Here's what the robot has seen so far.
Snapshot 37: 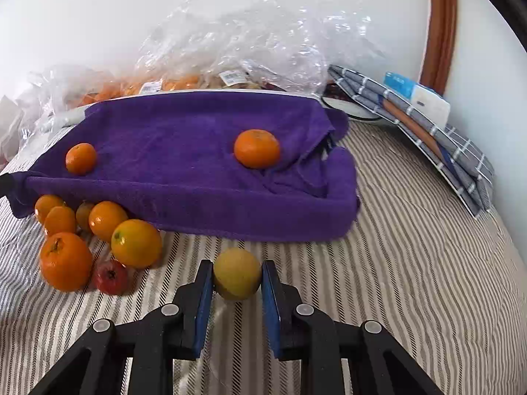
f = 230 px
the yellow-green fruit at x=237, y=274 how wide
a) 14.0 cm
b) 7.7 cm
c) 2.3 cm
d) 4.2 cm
c
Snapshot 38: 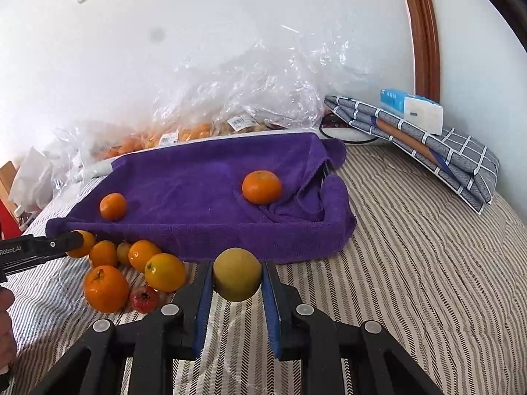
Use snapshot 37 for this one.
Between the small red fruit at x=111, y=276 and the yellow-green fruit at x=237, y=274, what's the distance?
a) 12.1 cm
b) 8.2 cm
b
